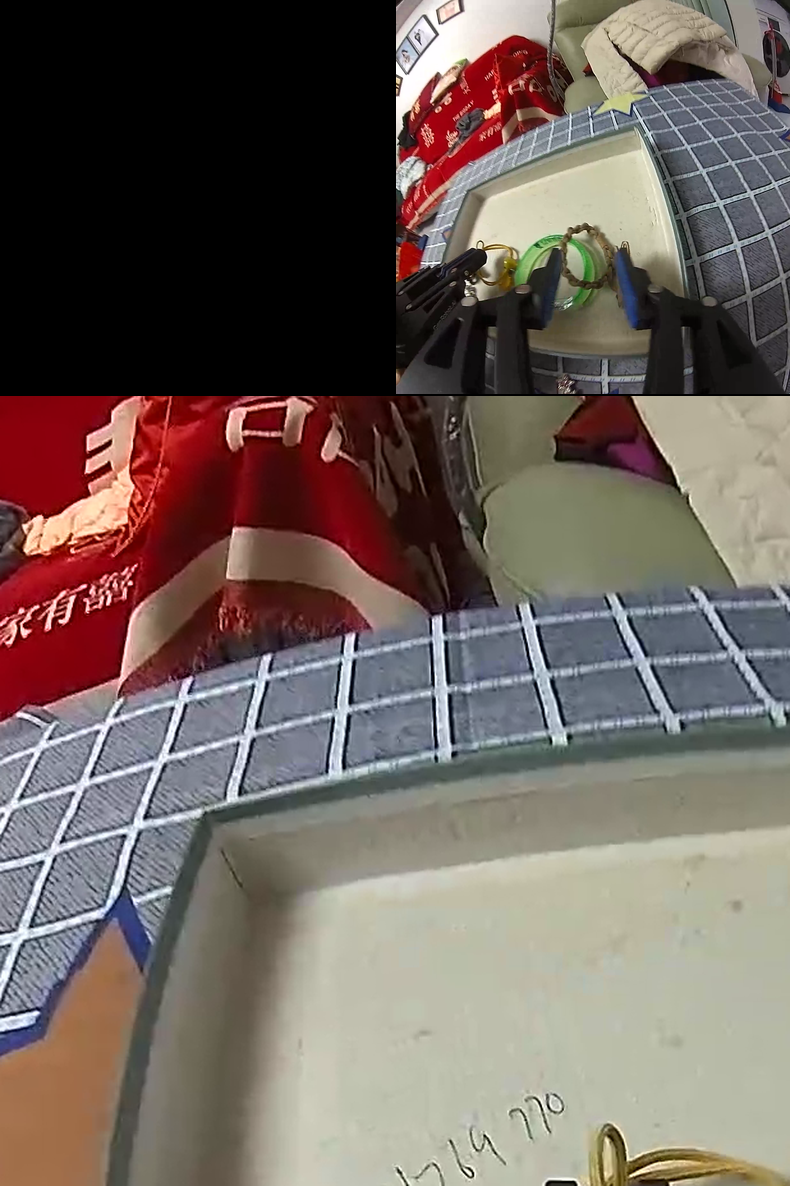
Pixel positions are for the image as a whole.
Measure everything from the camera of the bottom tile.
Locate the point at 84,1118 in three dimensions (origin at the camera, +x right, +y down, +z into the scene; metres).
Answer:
(-0.087, 0.079, 0.188)

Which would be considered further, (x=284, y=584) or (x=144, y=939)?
(x=284, y=584)

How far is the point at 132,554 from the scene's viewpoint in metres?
0.94

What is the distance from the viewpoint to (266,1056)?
7.30 inches

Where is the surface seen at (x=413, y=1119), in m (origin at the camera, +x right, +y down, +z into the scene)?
(0.002, 0.071, 0.161)

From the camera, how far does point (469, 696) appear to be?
11.90 inches

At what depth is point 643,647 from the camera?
311mm

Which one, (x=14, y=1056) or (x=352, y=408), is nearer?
(x=14, y=1056)

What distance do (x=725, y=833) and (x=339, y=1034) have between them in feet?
0.39

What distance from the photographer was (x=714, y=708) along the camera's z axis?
268 mm

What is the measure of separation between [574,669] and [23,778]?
25.1cm

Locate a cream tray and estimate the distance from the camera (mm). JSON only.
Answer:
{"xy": [732, 948], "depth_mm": 178}

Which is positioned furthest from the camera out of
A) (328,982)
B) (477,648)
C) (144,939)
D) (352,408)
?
(352,408)

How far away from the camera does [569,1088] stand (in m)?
0.16

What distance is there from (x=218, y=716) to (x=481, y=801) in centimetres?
16.5

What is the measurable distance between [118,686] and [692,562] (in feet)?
1.96

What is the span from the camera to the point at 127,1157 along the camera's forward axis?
0.14 meters

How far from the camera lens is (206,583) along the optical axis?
31.73 inches

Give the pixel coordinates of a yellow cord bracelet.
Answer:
(687, 1164)
